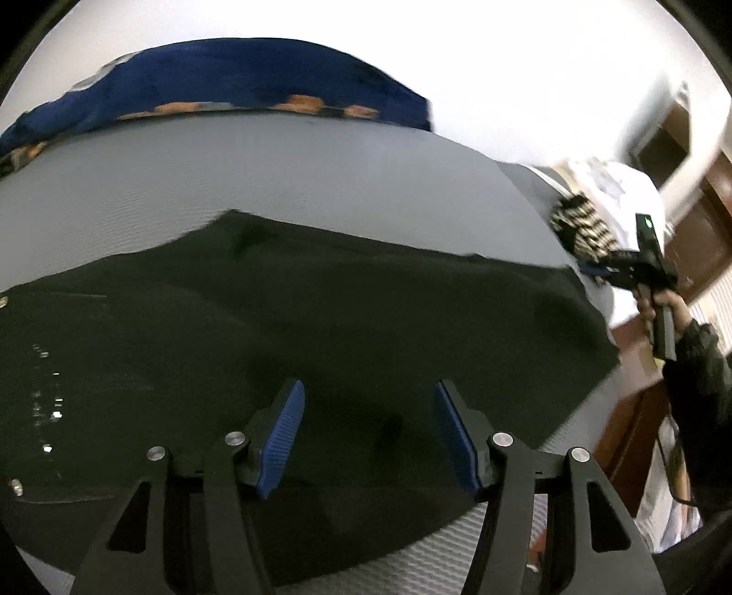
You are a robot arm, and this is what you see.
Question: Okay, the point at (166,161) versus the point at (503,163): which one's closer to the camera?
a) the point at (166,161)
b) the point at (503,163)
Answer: a

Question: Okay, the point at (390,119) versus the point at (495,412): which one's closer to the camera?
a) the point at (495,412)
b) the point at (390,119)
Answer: a

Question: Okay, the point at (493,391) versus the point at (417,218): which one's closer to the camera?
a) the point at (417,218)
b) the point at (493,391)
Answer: b

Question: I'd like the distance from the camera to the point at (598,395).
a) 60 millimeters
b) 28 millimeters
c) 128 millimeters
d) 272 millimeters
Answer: d

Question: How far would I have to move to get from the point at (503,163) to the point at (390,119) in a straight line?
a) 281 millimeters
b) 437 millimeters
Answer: b

